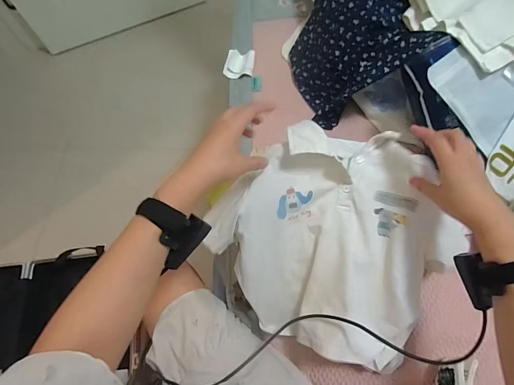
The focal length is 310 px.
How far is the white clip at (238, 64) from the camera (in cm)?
71.5
